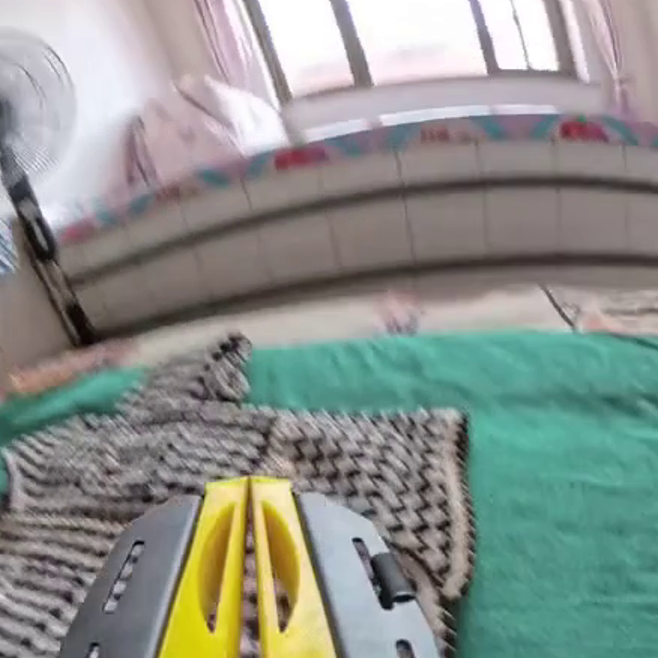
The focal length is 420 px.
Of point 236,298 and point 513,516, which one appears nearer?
point 513,516

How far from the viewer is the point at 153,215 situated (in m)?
1.754

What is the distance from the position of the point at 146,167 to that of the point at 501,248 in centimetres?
228.8

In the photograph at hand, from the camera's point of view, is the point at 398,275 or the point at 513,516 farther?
the point at 398,275

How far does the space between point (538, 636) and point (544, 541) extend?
0.113 metres

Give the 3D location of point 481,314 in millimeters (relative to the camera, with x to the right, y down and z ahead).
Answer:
(343, -47, 956)

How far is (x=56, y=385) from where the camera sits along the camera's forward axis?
3.555 ft

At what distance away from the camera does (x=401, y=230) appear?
5.300ft

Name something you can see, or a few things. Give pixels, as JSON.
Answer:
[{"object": "green blanket", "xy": [643, 604]}]

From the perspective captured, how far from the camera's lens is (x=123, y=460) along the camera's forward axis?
1.879ft

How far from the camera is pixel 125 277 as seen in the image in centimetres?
189.6

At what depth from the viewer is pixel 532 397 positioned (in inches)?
24.25

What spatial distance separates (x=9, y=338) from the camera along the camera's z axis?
1.590m

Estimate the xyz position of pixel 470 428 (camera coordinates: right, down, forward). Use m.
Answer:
(0.206, 0.130, 0.582)

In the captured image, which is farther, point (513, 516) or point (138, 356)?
point (138, 356)

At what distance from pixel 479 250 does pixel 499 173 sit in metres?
0.289

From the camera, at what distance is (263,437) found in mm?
603

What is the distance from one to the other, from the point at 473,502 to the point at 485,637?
0.559ft
